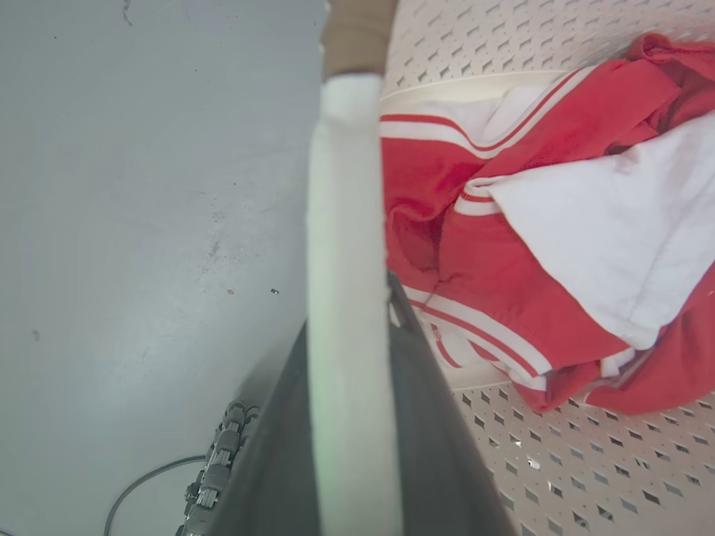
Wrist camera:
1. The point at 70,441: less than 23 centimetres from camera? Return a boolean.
false
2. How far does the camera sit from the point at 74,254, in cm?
Maybe 45.0 centimetres.
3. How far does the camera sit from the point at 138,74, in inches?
16.3 inches from the camera.
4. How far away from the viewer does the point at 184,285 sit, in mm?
The camera is 469 millimetres from the point at 184,285.
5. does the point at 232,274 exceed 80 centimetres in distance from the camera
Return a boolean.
false
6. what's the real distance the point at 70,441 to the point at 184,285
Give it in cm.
27.8 centimetres or so.
